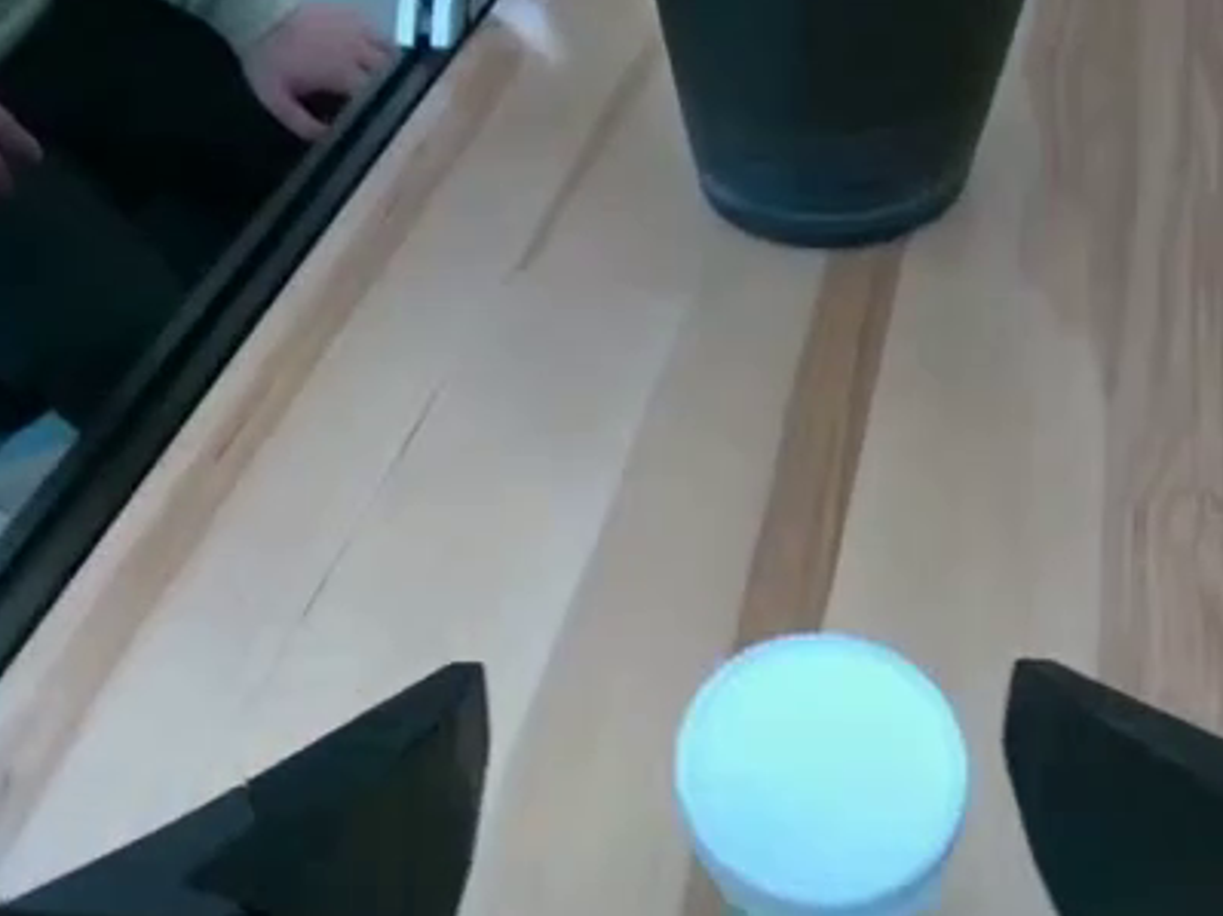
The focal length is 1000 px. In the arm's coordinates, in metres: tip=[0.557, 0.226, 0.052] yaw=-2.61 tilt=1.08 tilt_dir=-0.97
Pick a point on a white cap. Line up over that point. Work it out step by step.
White cap: at (819, 755)
Where the gripper would land: (755, 706)
Offset right in the image ≈ 0.006 m
Offset up in the image ≈ -0.014 m
Image right, in the arm's axes = (cos(yaw), sin(yaw)) = (cos(-2.61), sin(-2.61)) = (-0.862, -0.507)
Image up, in the arm's axes = (-sin(yaw), cos(yaw)) = (0.507, -0.862)
Move = offset right * image right + offset up * image up = 0.006 * (-0.862, -0.507) + (-0.014) * (0.507, -0.862) = (-0.012, 0.009) m
Goal = tip + move = (0.557, 0.226) + (-0.012, 0.009) = (0.545, 0.235) m
Distance to move = sqrt((-0.012)^2 + 0.009^2) = 0.015 m
Lined up already (within 0.02 m)? 0.015 < 0.02, so yes
